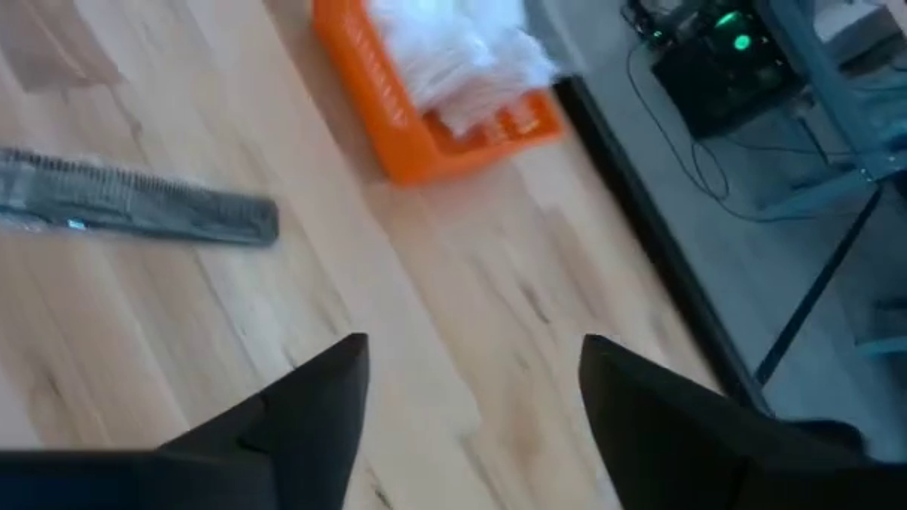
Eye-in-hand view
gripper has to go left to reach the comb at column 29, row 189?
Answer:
Yes.
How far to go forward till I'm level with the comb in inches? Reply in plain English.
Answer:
That'd be 3.9 inches.
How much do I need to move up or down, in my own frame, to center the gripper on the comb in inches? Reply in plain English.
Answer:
Just 0.7 inches up.
